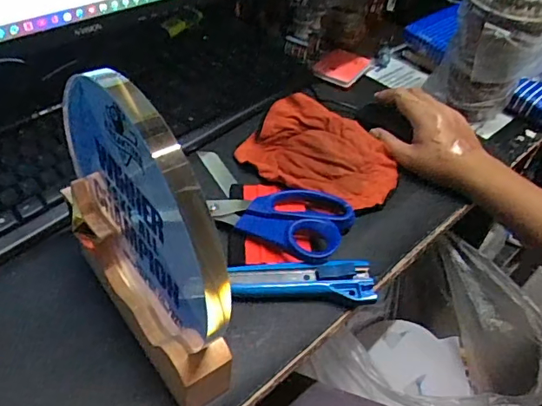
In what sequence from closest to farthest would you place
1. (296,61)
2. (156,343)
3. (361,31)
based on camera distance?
1. (156,343)
2. (296,61)
3. (361,31)

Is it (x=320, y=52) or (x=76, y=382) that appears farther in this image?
(x=320, y=52)

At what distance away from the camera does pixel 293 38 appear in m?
0.66

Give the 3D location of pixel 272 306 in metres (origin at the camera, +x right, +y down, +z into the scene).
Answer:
(0.001, 0.084, 0.404)

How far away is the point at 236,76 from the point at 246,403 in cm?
39.7

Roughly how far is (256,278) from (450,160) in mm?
249

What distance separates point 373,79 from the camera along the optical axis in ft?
2.27

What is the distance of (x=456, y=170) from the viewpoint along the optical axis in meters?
0.52

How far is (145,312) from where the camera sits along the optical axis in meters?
0.35

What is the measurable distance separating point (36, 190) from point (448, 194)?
402 mm

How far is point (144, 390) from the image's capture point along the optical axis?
0.34m

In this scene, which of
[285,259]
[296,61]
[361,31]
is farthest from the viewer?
[361,31]

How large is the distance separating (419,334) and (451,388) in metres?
0.09

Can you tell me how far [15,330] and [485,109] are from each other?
0.56m

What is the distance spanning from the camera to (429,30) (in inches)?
28.41

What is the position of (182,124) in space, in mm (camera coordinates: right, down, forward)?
(-93, -83, 528)

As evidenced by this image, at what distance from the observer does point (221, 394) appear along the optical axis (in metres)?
0.35

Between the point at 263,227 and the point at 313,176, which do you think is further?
the point at 313,176

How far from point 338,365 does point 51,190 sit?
0.41 meters

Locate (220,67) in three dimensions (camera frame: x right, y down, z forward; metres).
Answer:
(-0.063, -0.168, 0.616)

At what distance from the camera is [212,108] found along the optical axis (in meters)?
0.56

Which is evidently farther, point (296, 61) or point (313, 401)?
point (296, 61)

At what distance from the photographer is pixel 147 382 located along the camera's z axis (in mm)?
350
